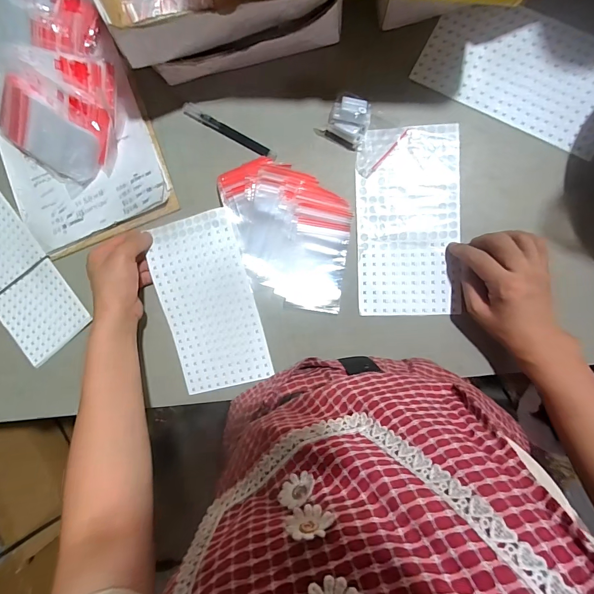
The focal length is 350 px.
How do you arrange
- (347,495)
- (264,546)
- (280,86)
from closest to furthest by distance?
(264,546)
(347,495)
(280,86)

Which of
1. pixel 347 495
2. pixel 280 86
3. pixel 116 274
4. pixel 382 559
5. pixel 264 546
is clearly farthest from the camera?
pixel 280 86

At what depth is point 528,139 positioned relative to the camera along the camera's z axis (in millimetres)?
431

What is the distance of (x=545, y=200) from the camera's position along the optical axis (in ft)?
1.426

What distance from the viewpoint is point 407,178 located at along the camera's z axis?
0.448m

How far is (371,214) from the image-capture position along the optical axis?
0.452 metres

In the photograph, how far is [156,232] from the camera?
1.522ft

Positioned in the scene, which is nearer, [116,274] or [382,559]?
[382,559]

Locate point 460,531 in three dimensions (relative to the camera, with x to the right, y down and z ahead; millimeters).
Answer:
(83, 119, 184)

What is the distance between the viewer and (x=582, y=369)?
37.7 cm

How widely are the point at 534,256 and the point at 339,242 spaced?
214 mm

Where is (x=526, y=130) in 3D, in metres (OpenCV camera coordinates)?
(0.278, -0.203, 0.434)

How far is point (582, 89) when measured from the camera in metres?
0.432

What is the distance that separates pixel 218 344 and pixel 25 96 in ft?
1.312

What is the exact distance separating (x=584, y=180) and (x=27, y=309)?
75.4 centimetres

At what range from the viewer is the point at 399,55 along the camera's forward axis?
0.439 meters

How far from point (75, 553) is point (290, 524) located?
234 mm

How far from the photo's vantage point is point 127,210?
1.534 feet

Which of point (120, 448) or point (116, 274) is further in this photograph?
point (116, 274)

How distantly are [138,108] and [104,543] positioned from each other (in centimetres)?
50.0

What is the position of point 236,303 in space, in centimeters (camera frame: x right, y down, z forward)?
(-8.2, 0.9, 47.1)

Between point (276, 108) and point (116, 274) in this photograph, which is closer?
point (116, 274)

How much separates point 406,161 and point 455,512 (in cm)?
38.5
